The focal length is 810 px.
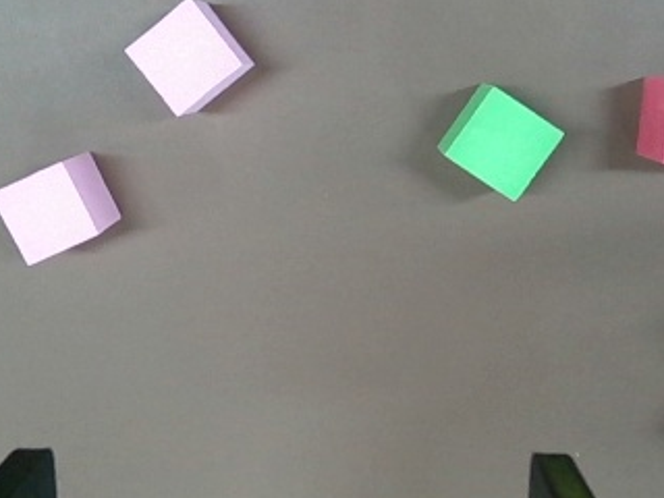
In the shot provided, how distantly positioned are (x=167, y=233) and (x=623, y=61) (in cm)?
38.3

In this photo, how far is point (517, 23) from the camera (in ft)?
1.972

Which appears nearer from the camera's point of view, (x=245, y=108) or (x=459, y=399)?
(x=245, y=108)

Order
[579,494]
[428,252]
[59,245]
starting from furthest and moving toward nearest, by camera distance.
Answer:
[428,252] > [59,245] > [579,494]

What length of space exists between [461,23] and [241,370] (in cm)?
33.1

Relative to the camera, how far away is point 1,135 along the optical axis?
640 millimetres

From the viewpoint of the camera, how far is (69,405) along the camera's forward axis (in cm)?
69.2

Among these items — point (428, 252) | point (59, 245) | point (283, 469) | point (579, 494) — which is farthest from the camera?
point (283, 469)

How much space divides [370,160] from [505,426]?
0.819 feet

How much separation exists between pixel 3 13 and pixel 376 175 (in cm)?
31.8

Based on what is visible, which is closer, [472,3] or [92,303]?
[472,3]

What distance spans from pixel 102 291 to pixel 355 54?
28.2cm

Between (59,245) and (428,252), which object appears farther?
(428,252)

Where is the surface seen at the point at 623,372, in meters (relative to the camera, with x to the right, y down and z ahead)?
(0.239, 0.101, 0.663)

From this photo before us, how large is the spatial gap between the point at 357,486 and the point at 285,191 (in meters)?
0.260

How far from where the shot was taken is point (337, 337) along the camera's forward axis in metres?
0.667

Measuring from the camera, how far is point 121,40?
618 millimetres

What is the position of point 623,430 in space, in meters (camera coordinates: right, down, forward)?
(0.242, 0.150, 0.675)

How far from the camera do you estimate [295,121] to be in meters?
0.627

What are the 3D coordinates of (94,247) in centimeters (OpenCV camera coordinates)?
(-19.3, -0.2, 65.9)

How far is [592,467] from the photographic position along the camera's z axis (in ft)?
2.245

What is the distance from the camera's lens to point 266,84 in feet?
2.037

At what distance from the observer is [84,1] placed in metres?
0.612
